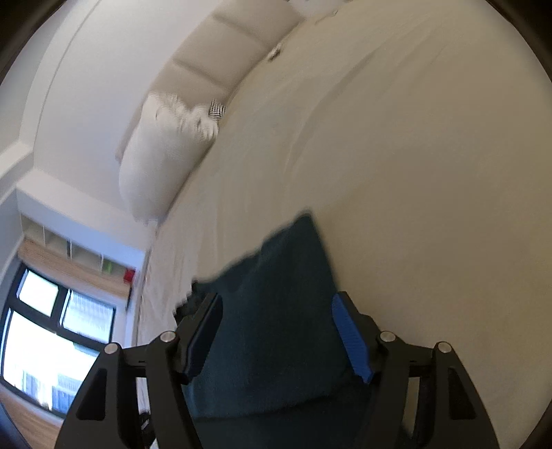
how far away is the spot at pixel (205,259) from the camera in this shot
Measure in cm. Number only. 36.9
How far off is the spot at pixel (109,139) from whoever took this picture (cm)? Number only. 134.9
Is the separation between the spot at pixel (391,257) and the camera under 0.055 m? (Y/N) N
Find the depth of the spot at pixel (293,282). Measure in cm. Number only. 16.9
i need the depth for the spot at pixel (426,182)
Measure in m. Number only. 0.123
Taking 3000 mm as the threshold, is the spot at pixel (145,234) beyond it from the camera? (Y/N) N
